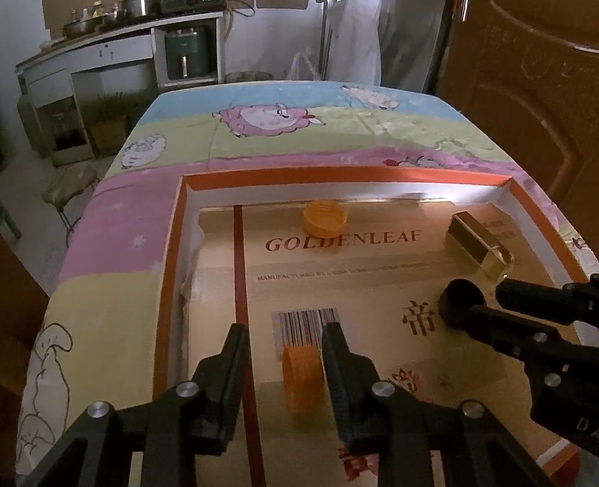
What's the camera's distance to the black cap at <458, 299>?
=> approximately 162 millimetres
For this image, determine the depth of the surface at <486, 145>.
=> approximately 374 millimetres
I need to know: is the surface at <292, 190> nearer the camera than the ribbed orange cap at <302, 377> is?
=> no
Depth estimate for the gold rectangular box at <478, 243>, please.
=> approximately 190 millimetres
